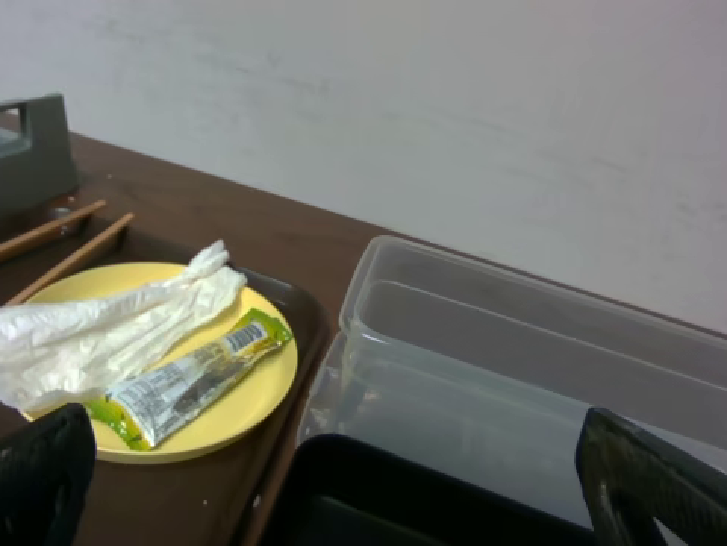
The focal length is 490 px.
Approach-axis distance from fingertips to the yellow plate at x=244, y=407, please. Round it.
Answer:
About 0.18 metres
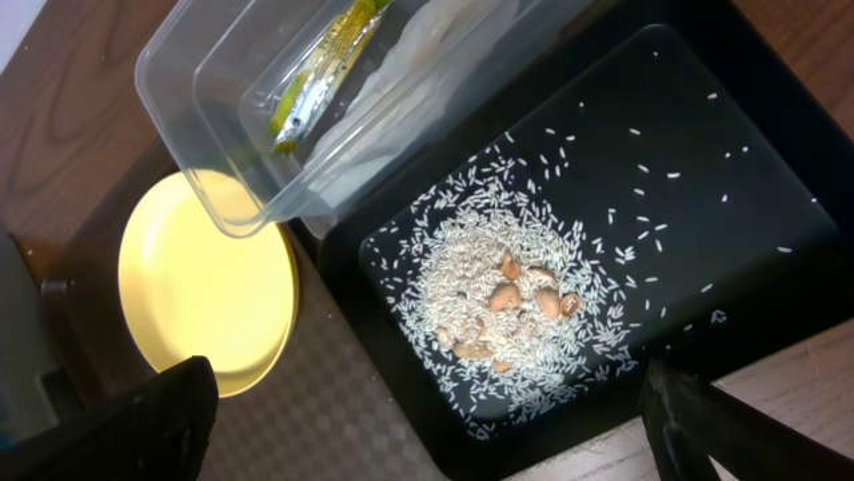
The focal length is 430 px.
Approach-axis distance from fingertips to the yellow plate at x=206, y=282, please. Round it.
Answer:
About 0.25 metres
